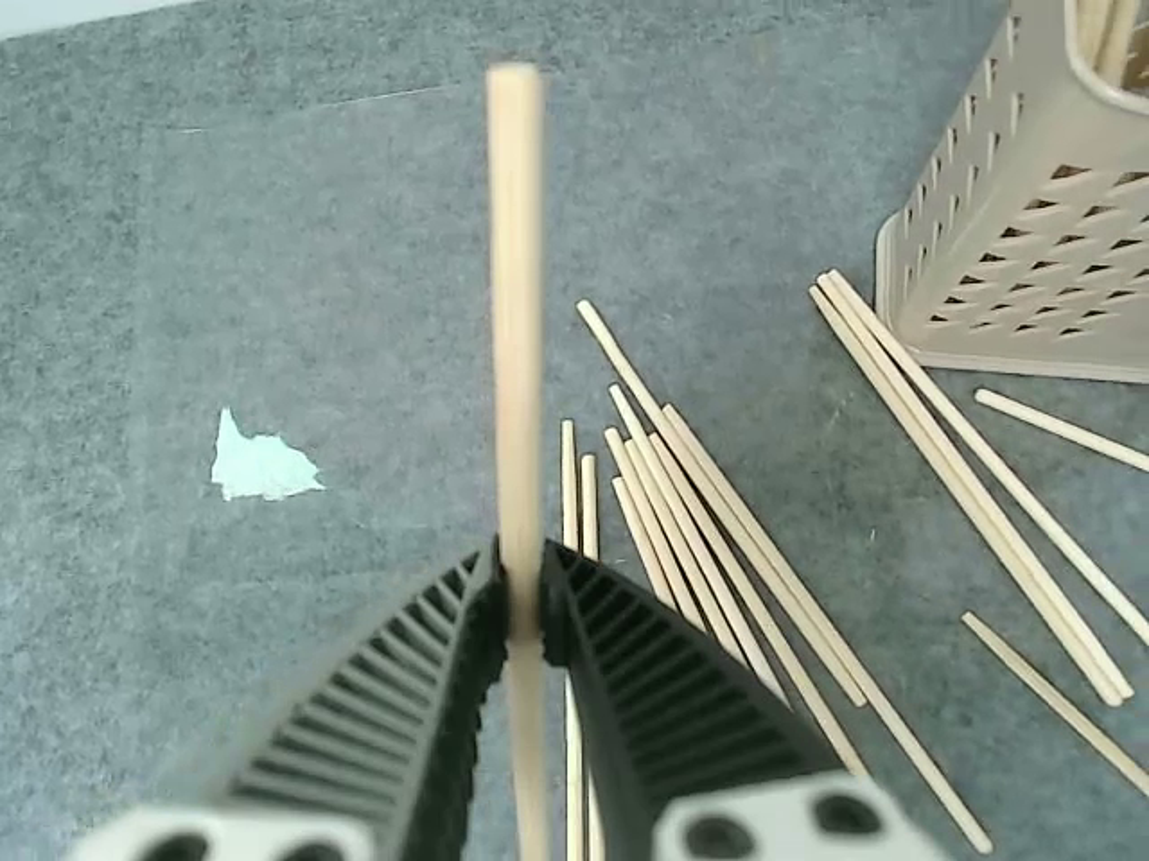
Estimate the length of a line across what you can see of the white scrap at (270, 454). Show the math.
Actual size ≈ 4.0 cm
Endpoints: (214, 454), (306, 454)
Size in the image = 306 - 214 = 92 px
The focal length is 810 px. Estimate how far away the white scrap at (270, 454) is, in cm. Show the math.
Distance from the camera = focal length × actual size / size in the image = 810 × 4.0 / 92 = 35.2 cm
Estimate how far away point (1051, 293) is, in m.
0.272
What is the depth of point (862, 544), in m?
0.316
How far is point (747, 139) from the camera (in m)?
0.377
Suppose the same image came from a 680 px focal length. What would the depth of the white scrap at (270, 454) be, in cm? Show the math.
Distance from the camera = focal length × actual size / size in the image = 680 × 4.0 / 92 = 29.6 cm
